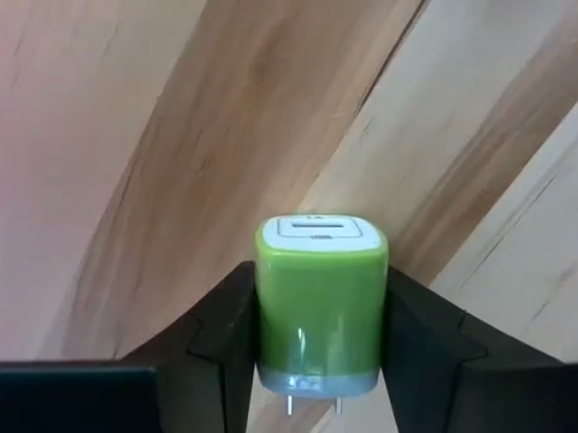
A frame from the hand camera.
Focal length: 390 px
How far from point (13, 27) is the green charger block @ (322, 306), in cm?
Point (13, 27) lies at a distance from the green charger block @ (322, 306) of about 8.8 cm.
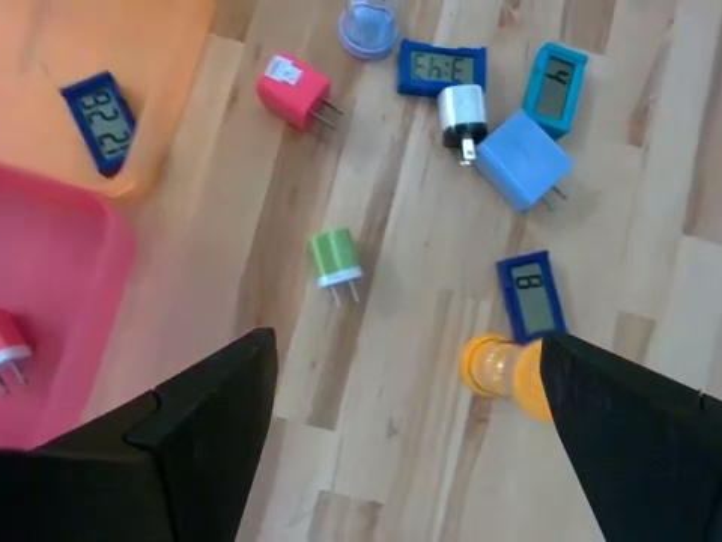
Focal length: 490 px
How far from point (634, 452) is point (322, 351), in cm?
Point (634, 452) lies at a distance from point (322, 351) of about 27.1 cm.
